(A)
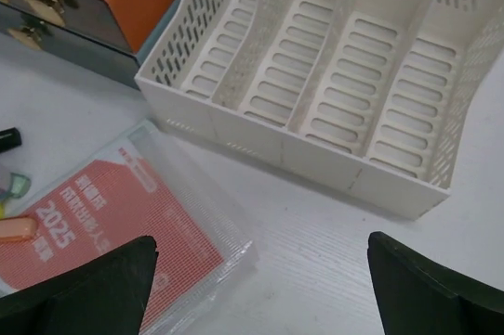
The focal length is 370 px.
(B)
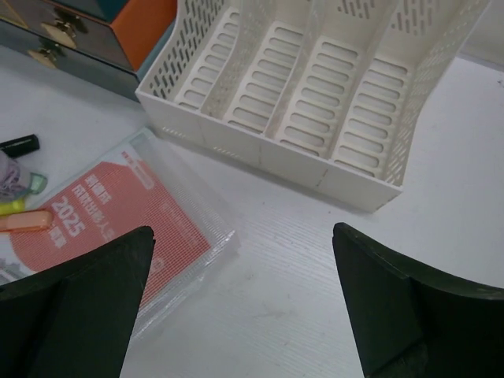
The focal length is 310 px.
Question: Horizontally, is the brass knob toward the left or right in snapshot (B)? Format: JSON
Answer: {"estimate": "left"}

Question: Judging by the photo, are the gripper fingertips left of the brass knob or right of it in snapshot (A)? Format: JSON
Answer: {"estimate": "right"}

